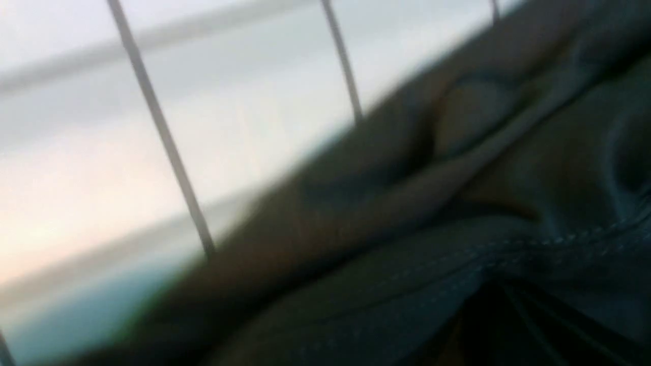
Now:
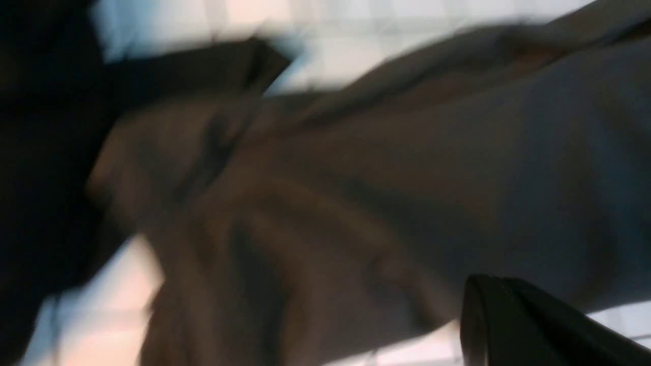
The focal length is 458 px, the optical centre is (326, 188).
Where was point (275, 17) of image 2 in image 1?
out of view
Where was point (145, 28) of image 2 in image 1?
out of view
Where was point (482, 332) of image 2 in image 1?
on the gripper
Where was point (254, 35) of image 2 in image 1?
out of view
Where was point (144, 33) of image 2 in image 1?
out of view
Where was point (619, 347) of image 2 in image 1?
on the gripper
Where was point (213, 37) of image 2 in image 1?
out of view
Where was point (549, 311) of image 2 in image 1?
on the gripper
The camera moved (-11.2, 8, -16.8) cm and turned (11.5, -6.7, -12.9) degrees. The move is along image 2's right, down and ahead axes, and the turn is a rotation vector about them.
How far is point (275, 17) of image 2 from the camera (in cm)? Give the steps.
In image 1: out of view, so can't triangulate
Estimated depth ~ 25.8 cm
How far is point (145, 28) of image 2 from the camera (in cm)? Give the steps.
In image 1: out of view, so can't triangulate
Estimated depth ~ 23.9 cm
